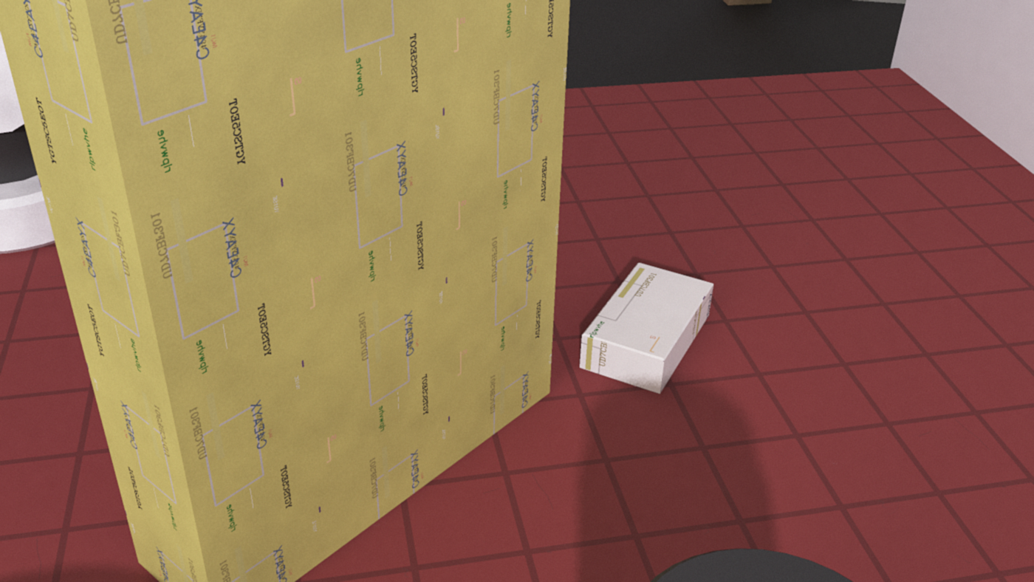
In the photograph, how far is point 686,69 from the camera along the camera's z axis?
2893 millimetres

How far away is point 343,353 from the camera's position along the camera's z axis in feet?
1.30

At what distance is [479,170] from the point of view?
0.41 metres

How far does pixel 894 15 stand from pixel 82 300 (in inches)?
130.52

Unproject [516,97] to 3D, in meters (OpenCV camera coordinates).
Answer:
(0.000, -0.076, 0.415)

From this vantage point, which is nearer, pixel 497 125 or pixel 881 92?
pixel 497 125

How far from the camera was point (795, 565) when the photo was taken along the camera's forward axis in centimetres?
27.0

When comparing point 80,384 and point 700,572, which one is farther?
point 80,384

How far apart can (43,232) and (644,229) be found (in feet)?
1.18

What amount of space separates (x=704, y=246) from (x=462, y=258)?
0.848ft

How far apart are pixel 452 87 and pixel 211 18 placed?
0.354ft

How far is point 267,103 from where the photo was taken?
0.32 metres

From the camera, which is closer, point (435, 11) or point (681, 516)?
point (435, 11)

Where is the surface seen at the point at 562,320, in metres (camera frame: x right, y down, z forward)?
(0.025, 0.016, 0.582)

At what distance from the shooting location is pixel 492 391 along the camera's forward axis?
1.598 feet

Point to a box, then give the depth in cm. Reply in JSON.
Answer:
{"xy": [646, 327], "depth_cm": 54.0}

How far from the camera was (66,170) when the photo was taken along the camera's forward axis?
31.8 cm

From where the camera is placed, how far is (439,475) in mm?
481
